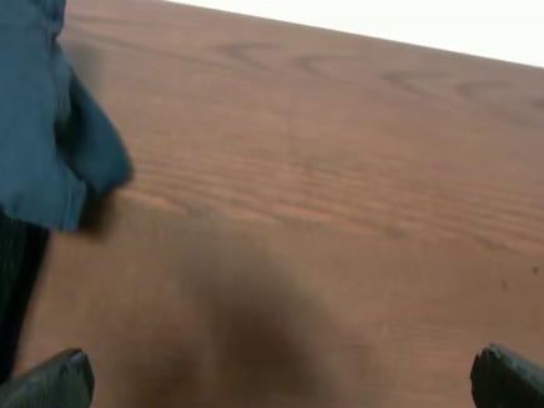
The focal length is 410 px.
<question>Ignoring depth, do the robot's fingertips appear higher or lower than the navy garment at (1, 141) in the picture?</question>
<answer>lower</answer>
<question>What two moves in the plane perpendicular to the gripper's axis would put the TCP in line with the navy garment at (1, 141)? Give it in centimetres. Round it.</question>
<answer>left: 14 centimetres, then up: 2 centimetres</answer>
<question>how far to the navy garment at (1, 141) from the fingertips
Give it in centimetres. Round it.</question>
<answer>19 centimetres</answer>
